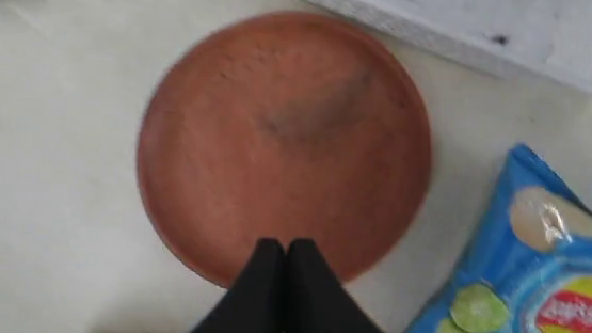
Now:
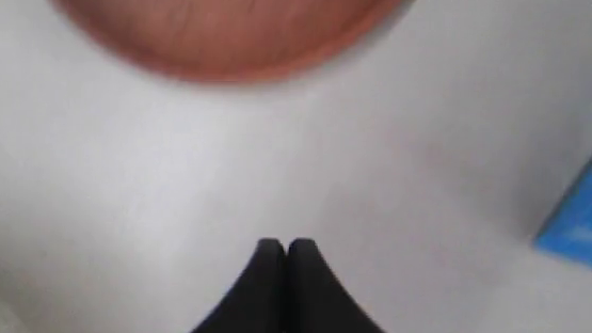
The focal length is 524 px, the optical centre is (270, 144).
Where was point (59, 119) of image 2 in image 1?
[89, 261]
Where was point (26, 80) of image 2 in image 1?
[68, 235]
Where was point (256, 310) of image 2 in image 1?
on the gripper
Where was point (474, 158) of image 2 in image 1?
[361, 301]
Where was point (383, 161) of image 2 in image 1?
hidden
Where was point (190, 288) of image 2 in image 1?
out of view
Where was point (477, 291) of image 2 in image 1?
out of view
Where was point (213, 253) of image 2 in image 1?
out of view
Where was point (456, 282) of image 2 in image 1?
out of view
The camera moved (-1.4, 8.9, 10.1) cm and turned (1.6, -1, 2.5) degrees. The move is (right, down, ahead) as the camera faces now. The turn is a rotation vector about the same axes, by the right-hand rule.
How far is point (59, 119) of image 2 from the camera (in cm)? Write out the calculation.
Same point in image 1: (89, 261)
Lens distortion: small
With the camera's turn undone = (89, 261) rotated by (-1.6, 1, -2.5) degrees = (104, 283)
Shift in y = 283 - 119 = 164 px
Pixels from centre = 283 - 144 = 139 px
Depth = (focal length * move down - pixels from centre * move ahead) / shift = (524 * 8.9 - 139 * 10.1) / 164 = (4663.6 - 1403.9) / 164 = 3259.7 / 164 = 19.9 cm
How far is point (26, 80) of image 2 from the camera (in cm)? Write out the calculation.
Same point in image 1: (68, 235)
Lens distortion: small
With the camera's turn undone = (68, 235) rotated by (-1.6, 1, -2.5) degrees = (82, 258)
Shift in y = 258 - 80 = 178 px
Pixels from centre = 258 - 144 = 114 px
Depth = (focal length * move down - pixels from centre * move ahead) / shift = (524 * 8.9 - 114 * 10.1) / 178 = (4663.6 - 1151.4) / 178 = 3512.2 / 178 = 19.7 cm
